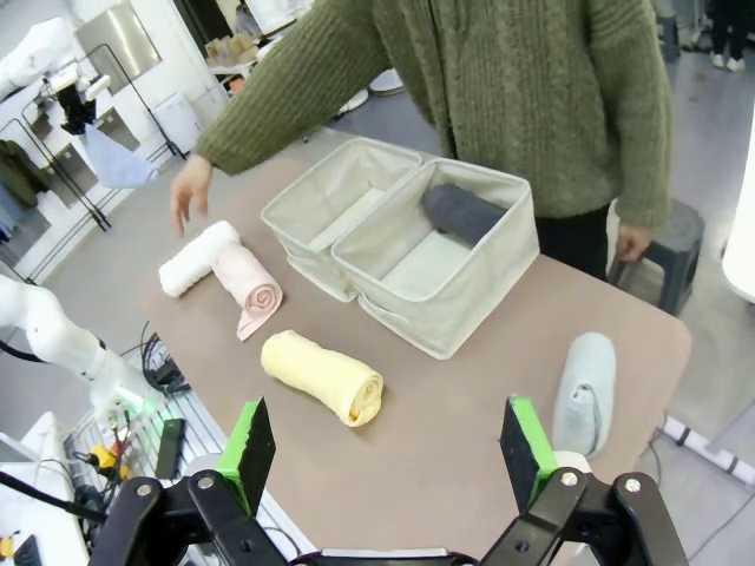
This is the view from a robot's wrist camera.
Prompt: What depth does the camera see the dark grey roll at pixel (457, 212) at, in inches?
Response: 28.5 inches.

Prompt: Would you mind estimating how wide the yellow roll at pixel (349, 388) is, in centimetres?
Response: 7.5 centimetres.

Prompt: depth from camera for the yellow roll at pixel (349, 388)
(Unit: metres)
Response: 0.574 metres.

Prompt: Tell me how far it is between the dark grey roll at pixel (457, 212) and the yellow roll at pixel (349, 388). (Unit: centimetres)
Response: 35.3 centimetres.

